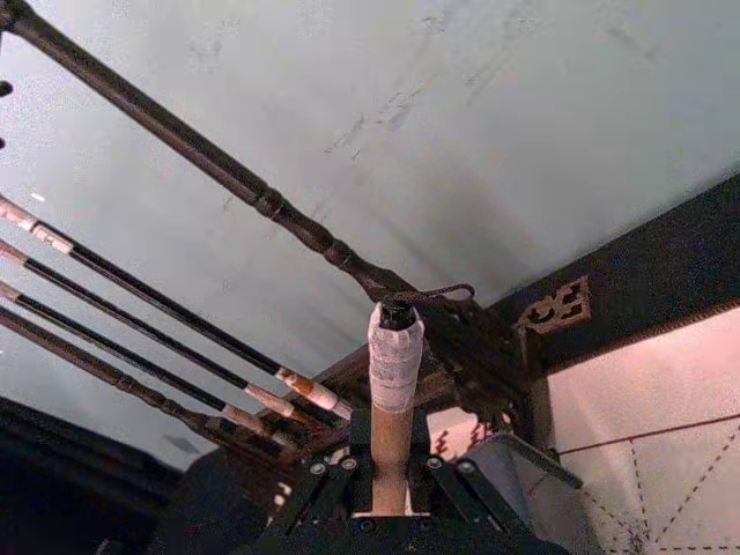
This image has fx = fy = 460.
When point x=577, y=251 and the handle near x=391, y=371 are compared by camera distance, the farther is point x=577, y=251.
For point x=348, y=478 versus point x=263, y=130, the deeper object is point x=263, y=130.
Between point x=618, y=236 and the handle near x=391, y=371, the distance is 10.2 inches.
